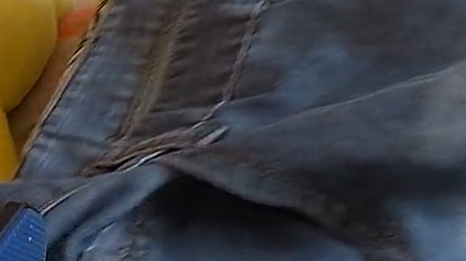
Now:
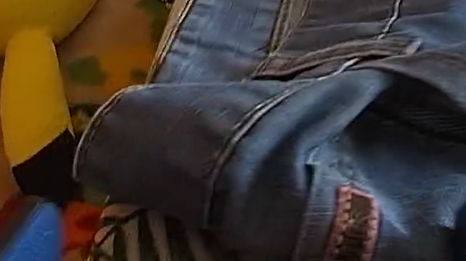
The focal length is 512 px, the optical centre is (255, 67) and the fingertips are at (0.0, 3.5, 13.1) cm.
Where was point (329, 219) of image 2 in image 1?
out of view
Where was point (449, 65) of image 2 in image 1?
[224, 159]
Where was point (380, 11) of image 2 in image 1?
[216, 93]
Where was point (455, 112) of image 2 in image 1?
[249, 198]
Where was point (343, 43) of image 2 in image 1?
[168, 132]
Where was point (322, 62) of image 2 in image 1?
[138, 153]
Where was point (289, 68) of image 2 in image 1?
[118, 159]
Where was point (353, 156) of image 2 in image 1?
[155, 237]
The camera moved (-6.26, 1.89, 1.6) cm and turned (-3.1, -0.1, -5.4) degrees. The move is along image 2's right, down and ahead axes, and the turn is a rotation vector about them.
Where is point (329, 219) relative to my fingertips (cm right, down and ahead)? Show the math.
Same point in image 1: out of view, so can't triangulate
Depth ≈ 11.0 cm
Right of the camera ≈ 1.7 cm
Down from the camera ≈ 3.4 cm
Offset = (right, down, depth) - fingertips = (1.7, 3.4, 11.0) - (0.0, 3.5, 13.1) = (1.7, -0.1, -2.1) cm
If I closed now, would that point be between the fingertips? yes
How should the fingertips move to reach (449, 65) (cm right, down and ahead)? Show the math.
Same point in image 1: (224, 159)
Lens distortion: large, but it has little effect on this depth
Corrected for the turn = (224, 159) rotated by (3.1, 0.1, 5.4) degrees = (218, 127)
Disparity in x = 218 - 449 = -231 px
Pixels from centre = 218 - 255 = -37 px
Depth = (focal length · move right - pixels from centre · move ahead) / disparity = (512 · (-6.26) - (-37) · 1.6) / (-231) = (-3205.12 - (-59.2)) / (-231) = -3145.92 / (-231) = 13.6 cm
Right of the camera ≈ 5.4 cm
Down from the camera ≈ -0.1 cm
Offset = (right, down, depth) - fingertips = (5.4, -0.1, 13.6) - (0.0, 3.5, 13.1) = (5.4, -3.6, 0.5) cm
If I closed now, would that point be between the fingertips? no
